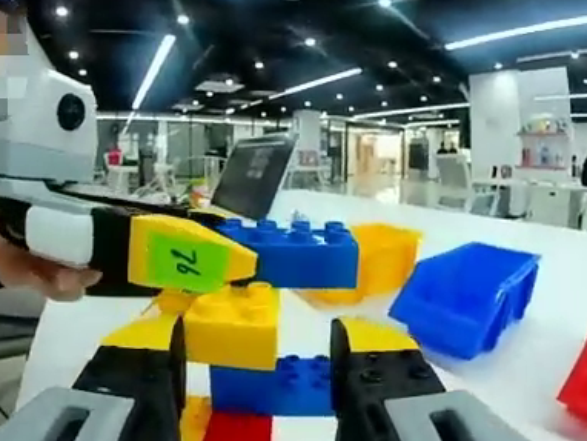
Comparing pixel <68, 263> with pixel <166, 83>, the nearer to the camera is pixel <68, 263>.
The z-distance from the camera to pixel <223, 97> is 4.99 meters.
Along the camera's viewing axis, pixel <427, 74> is 4.57 meters out.
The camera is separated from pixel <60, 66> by 3.94 meters.
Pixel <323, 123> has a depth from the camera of 5.07 meters.
